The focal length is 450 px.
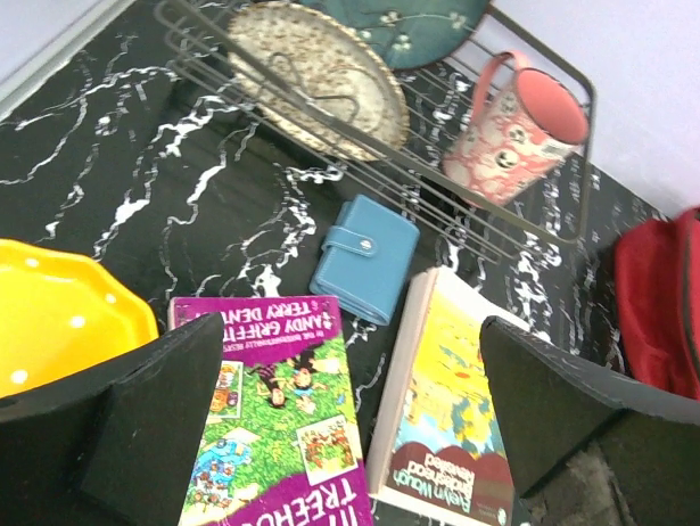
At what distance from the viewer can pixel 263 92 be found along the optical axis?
15.98 inches

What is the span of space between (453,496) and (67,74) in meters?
0.467

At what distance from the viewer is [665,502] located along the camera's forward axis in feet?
0.200

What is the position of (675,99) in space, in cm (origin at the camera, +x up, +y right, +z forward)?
(20.0, 39.9, 53.3)

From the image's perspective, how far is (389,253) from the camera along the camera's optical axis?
41.2 centimetres

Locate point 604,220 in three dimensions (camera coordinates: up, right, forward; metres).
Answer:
(0.059, 0.354, 0.606)

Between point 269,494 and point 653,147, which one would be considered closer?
point 269,494

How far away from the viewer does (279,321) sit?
339 mm

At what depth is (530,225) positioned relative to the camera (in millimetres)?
374

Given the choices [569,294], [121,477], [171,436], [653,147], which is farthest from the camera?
[653,147]

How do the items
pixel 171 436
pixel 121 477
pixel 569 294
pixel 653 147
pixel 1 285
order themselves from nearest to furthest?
1. pixel 121 477
2. pixel 171 436
3. pixel 1 285
4. pixel 569 294
5. pixel 653 147

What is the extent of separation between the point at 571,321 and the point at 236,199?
39.2 cm

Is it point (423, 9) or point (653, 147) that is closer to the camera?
point (423, 9)

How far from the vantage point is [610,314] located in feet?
1.757

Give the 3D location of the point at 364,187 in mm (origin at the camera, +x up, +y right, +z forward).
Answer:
(77, 15, 455)

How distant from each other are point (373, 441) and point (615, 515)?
297 millimetres

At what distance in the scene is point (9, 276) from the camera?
0.950ft

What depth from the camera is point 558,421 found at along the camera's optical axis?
3.62 inches

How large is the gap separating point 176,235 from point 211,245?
0.090 feet

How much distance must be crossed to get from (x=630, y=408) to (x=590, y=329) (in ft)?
1.641

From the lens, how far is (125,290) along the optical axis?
30.6 cm

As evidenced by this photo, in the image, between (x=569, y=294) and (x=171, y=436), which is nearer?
(x=171, y=436)

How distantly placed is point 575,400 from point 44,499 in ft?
0.302
